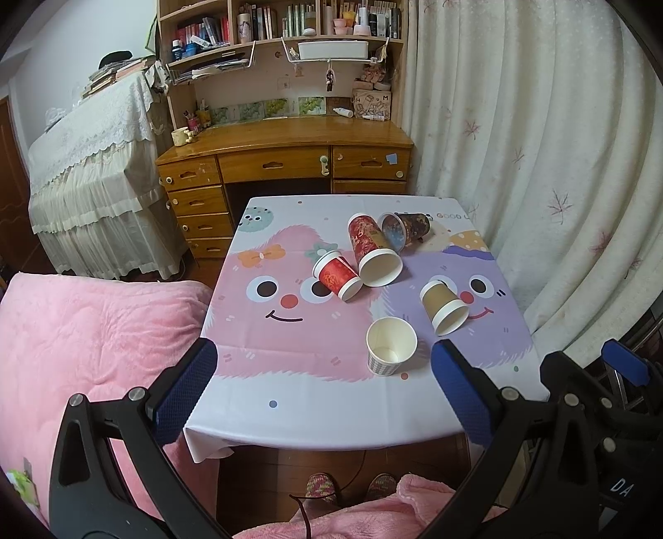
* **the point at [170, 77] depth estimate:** 108.5 cm
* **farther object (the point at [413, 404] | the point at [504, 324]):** The point at [504, 324]
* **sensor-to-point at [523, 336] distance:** 46.8 cm
